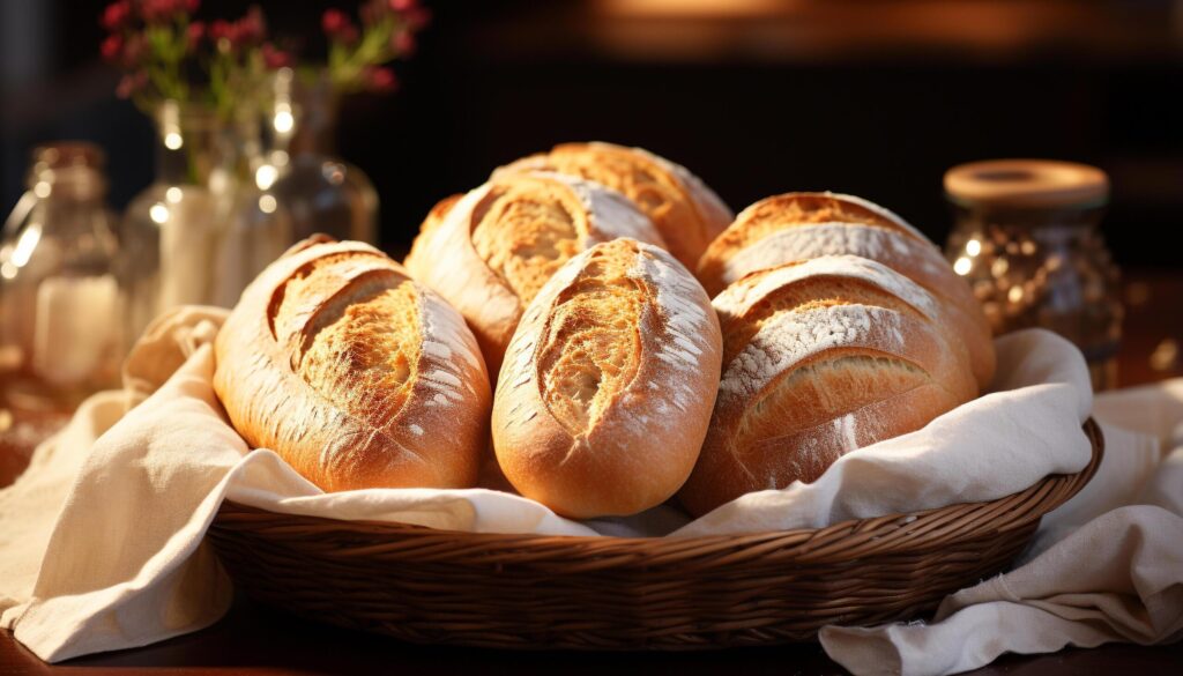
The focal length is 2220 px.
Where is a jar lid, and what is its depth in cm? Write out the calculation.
Location: (1027, 184)
Opposite edges: (945, 182), (1109, 186)
Apparent span = sqrt((1109 - 945)^2 + (186 - 182)^2) = 164 px
True span ≈ 9.4 cm
Depth = focal length * true span / apparent span = 2220 * 9.4 / 164 = 127.2 cm
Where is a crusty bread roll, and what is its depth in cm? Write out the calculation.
Location: (821, 372)
Opposite edges: (679, 492), (935, 298)
Apparent span = sqrt((935 - 679)^2 + (492 - 298)^2) = 321 px
True span ≈ 15.3 cm
Depth = focal length * true span / apparent span = 2220 * 15.3 / 321 = 105.8 cm
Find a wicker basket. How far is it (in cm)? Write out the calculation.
Location: (629, 577)
Opposite edges: (238, 584), (1090, 477)
Apparent span = sqrt((1090 - 238)^2 + (584 - 477)^2) = 859 px
True span ≈ 37.7 cm
Depth = focal length * true span / apparent span = 2220 * 37.7 / 859 = 97.4 cm
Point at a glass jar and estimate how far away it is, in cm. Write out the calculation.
Location: (1040, 252)
Opposite edges: (981, 162), (1116, 380)
Apparent span = sqrt((1116 - 981)^2 + (380 - 162)^2) = 256 px
True span ≈ 14.8 cm
Depth = focal length * true span / apparent span = 2220 * 14.8 / 256 = 128.3 cm
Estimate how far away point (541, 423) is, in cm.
99.5
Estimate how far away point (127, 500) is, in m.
1.039
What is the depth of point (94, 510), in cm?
103.6
